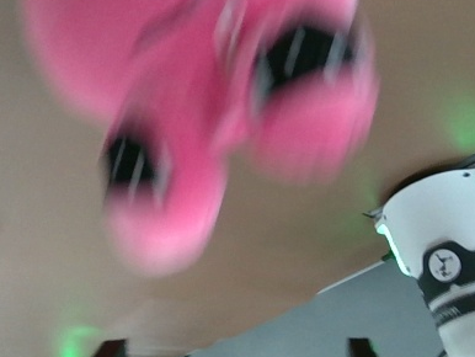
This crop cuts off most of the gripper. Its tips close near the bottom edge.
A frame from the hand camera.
[request] Sideways distance, fingertips to the toy located at <212, 68>? (in centimeters)
[reply] 1.0 centimeters to the left
[request] Compute the up-down displacement of the toy located at <212, 68> from the gripper's pointing axis in the end effector's frame. (in centimeters)
[reply] 9.9 centimeters up
[request] Along the tool's pointing axis, how far past the tip is the toy located at <212, 68>? (in centimeters)
[reply] 2.4 centimeters
